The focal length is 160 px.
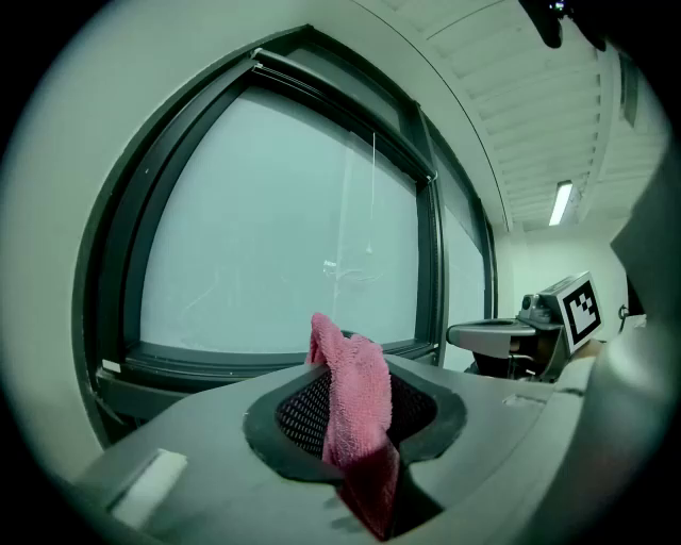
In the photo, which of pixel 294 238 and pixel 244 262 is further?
pixel 294 238

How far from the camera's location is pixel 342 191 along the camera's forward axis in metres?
0.407

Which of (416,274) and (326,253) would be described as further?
(416,274)

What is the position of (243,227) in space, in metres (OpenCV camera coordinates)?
(-0.189, -0.089, 0.271)

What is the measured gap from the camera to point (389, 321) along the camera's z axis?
0.518 meters

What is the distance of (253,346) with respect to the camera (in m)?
0.279

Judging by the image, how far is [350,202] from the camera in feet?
1.391

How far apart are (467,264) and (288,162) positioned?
4.476 ft

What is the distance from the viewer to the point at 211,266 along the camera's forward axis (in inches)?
9.42

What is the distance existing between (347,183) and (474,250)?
1.511 metres

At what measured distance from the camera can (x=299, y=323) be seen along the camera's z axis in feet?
1.104

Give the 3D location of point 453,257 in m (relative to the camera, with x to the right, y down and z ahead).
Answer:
(0.677, -0.101, 0.863)

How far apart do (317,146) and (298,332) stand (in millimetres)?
472

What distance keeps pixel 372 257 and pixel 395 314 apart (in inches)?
8.80

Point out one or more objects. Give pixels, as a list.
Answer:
- cloth (356, 394)

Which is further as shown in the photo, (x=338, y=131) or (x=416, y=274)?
(x=416, y=274)

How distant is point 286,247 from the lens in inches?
12.73

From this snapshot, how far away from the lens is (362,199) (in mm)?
450
